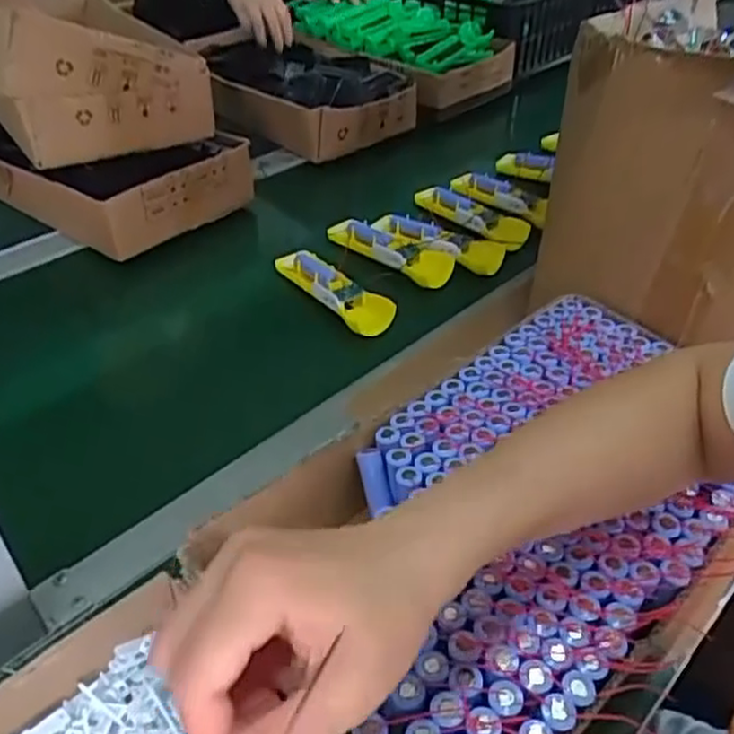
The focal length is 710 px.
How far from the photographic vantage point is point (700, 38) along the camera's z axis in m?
0.665

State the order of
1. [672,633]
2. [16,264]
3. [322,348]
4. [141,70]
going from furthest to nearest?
[322,348]
[16,264]
[141,70]
[672,633]

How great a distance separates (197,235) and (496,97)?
0.518 meters

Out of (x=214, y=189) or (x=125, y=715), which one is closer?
(x=125, y=715)

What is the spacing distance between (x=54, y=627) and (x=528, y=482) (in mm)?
330

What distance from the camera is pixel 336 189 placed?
3.200ft

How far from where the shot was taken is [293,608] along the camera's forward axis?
26.4 centimetres

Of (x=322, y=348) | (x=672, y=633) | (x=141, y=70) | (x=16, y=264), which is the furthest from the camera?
(x=322, y=348)

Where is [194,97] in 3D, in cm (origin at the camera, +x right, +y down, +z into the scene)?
(-18.3, -28.6, 75.2)

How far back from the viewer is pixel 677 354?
410mm

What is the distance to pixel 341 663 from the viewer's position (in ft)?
0.865

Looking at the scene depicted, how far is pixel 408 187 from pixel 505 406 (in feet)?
1.932

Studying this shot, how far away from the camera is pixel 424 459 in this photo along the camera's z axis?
0.494 m

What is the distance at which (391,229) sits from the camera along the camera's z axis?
79.9cm

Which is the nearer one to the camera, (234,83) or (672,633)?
(672,633)

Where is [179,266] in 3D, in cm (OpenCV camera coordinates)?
(-21.3, -11.4, 80.8)

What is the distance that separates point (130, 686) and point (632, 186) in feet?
1.563

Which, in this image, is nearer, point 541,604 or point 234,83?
point 541,604

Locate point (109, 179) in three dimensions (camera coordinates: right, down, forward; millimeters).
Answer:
(-279, -204, 774)

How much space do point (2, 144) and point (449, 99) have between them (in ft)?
1.859

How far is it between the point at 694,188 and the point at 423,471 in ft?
0.956

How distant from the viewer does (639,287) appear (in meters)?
0.581

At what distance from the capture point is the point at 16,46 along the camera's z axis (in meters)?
0.641
